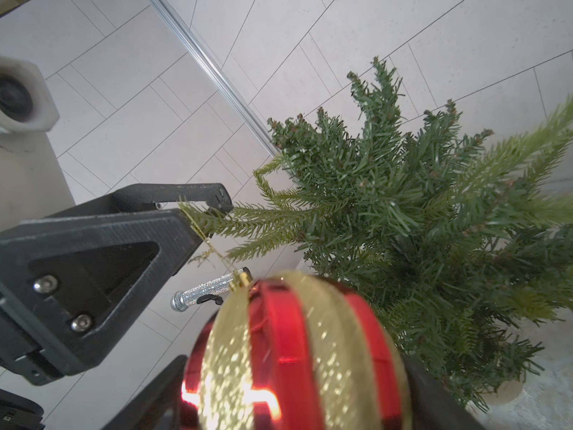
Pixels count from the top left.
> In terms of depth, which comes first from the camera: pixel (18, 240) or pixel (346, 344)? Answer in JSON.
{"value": "pixel (346, 344)"}
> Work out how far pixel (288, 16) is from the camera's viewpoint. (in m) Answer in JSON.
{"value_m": 0.527}
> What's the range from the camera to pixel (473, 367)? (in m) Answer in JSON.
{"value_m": 0.171}
